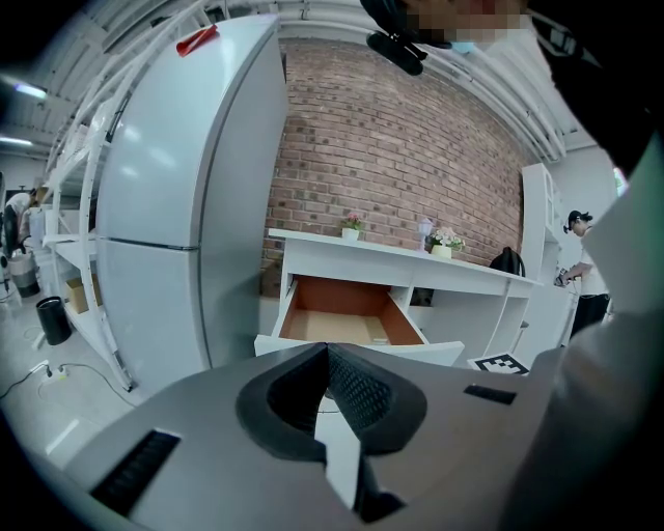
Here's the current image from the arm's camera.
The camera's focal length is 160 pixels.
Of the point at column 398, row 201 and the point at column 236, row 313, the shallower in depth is the point at column 236, row 313.
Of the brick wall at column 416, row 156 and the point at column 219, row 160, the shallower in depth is the point at column 219, row 160.
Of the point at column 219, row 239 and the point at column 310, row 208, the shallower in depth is the point at column 219, row 239.
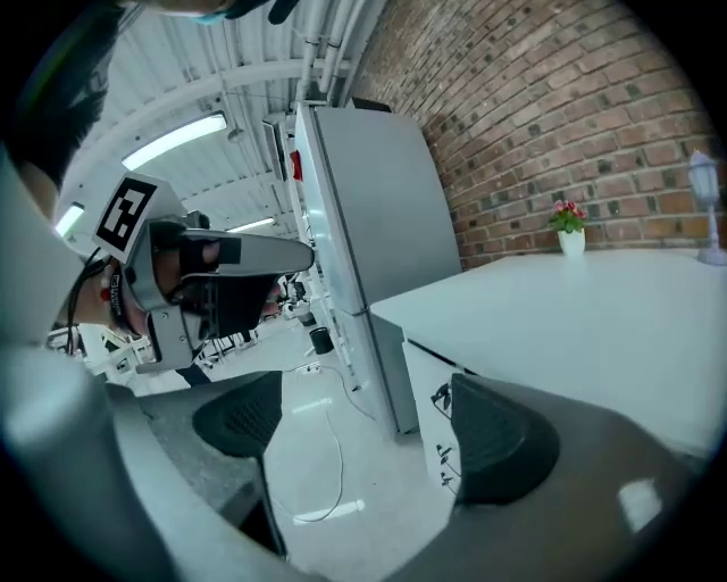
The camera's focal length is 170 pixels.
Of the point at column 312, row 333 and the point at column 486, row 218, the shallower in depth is the point at column 486, row 218.
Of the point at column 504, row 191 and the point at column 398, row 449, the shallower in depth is the point at column 504, row 191.
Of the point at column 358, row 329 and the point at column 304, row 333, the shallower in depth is the point at column 358, row 329.
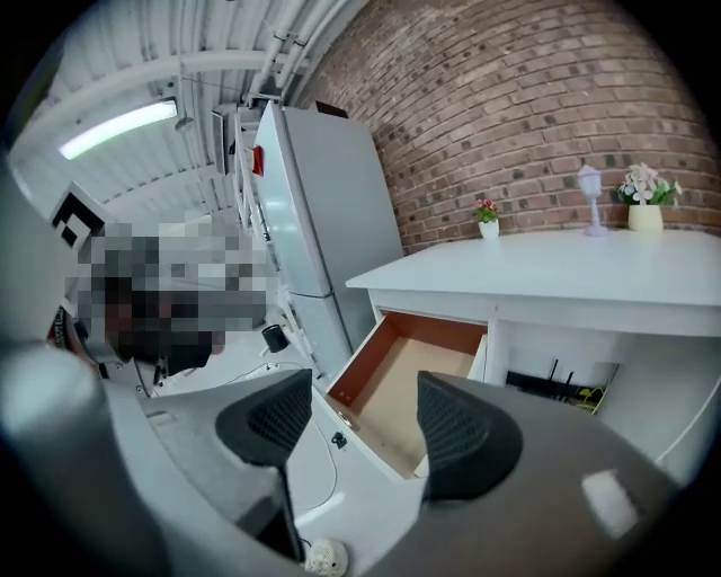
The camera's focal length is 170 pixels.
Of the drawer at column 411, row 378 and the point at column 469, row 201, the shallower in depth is the drawer at column 411, row 378.
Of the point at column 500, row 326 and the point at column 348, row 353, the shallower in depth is the point at column 500, row 326.
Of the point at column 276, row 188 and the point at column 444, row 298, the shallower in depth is the point at column 444, row 298.
